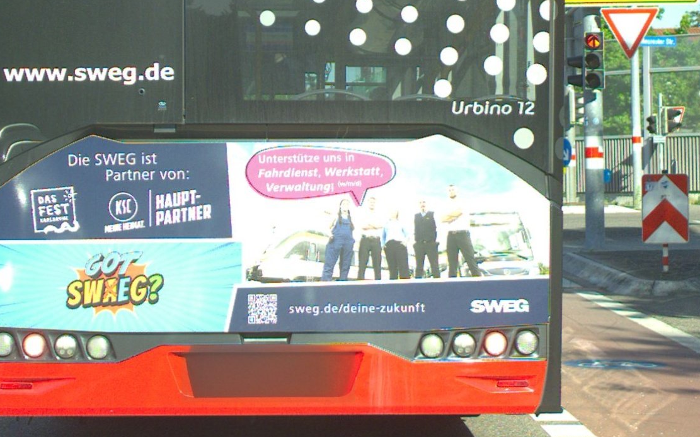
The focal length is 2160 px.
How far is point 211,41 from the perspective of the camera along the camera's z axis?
29.6 feet

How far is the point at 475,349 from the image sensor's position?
9.11 metres

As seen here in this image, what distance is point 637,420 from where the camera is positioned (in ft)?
40.5

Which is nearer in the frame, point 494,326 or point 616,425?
point 494,326

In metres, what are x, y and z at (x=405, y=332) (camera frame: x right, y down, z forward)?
(0.23, 0.47, 9.06)

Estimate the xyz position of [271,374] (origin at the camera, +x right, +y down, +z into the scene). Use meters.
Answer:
(-0.34, 0.67, 9.24)

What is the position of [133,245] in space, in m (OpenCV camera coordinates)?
(-0.91, 0.11, 9.08)

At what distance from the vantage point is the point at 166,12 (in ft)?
29.5

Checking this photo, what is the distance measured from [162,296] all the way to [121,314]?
191 millimetres

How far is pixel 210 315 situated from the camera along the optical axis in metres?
9.05

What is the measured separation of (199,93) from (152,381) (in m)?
1.22

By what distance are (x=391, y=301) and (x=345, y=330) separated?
0.75 ft

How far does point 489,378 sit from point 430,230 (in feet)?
2.26

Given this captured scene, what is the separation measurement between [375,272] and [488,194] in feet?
1.94

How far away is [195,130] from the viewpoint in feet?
29.6

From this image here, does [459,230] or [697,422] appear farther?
[697,422]

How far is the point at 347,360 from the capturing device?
29.9 feet

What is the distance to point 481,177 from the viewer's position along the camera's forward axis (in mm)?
9087

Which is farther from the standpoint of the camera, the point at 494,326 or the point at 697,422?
the point at 697,422

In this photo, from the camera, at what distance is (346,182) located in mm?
9035

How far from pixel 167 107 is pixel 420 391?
159cm
